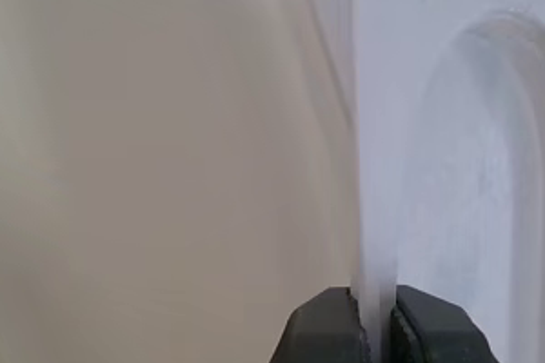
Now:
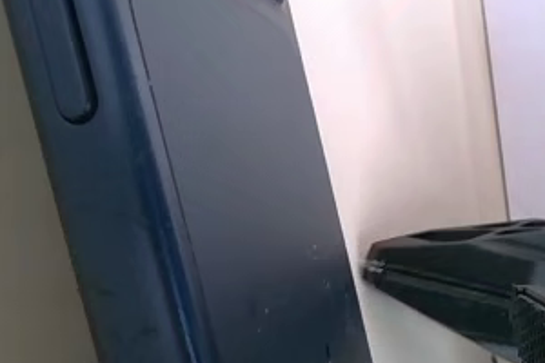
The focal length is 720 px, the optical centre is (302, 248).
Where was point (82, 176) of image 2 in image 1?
moved
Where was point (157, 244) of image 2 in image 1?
moved
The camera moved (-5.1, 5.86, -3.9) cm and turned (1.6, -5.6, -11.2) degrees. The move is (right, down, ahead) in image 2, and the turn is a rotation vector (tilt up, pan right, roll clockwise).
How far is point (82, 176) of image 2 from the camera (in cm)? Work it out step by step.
Match in image 1: it moved, so can't triangulate
Depth ≈ 6.0 cm
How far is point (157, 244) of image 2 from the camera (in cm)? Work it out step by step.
Match in image 1: it moved, so can't triangulate
Depth ≈ 6.0 cm
